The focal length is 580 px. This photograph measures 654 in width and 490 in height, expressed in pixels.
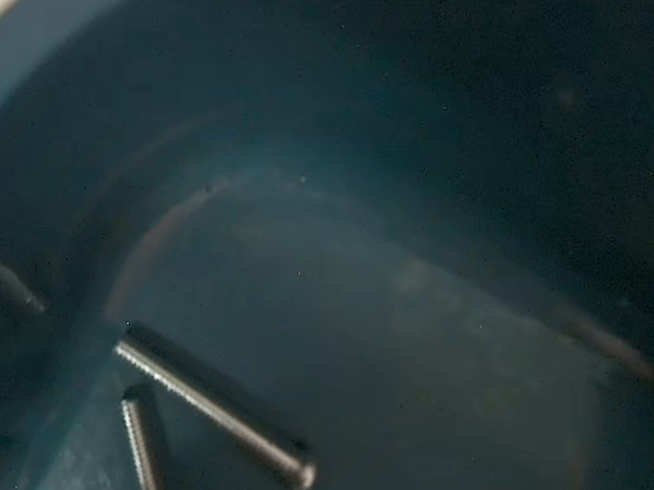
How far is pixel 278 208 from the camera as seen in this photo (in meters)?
0.11

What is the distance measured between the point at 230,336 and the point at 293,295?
0.01 metres

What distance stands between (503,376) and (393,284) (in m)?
0.03

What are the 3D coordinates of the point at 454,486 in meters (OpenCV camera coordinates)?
(0.023, 0.043, 0.119)

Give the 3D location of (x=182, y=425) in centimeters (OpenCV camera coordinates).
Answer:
(-2.8, 3.3, 10.7)

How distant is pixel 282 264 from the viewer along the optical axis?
0.11 meters

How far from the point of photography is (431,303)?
0.386 feet

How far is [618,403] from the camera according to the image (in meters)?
0.12

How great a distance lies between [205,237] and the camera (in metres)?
0.11

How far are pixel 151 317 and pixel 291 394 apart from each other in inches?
1.19

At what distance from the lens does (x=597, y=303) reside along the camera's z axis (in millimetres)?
120

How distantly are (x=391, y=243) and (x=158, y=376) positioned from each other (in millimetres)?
50

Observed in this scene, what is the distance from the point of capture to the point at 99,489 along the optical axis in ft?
0.34

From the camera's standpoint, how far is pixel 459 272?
0.12 meters

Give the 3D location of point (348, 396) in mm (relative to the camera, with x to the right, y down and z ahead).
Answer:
(3, 27, 114)

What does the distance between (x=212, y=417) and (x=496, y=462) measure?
55 millimetres

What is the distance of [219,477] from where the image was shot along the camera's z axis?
109 mm
